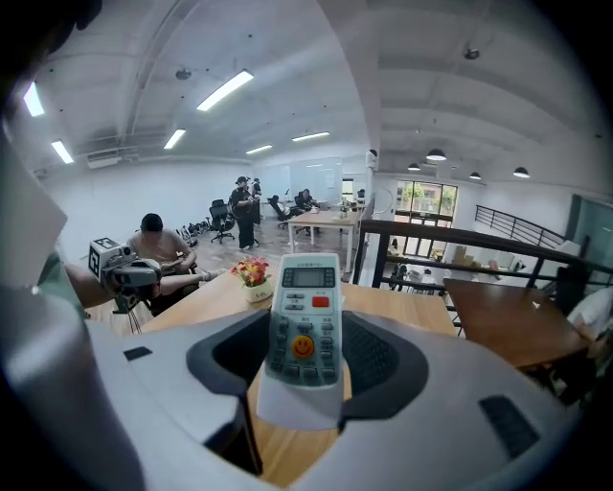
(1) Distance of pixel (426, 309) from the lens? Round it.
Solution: 48 cm
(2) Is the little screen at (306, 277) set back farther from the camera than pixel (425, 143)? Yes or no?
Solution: no
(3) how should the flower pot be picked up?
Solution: Gently by the pot, not the flowers
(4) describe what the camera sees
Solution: A gripper holds a white remote control with a smiley face on it over a wooden table, with a small pot of flowers and several people in an office behind.
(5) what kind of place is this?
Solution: It's an open office or workshop space with white walls, wooden tables and a railing overlooking a lower area.
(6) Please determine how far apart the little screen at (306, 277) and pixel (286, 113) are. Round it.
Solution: 507 cm
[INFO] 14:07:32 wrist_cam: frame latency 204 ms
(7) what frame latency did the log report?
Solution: 204 ms
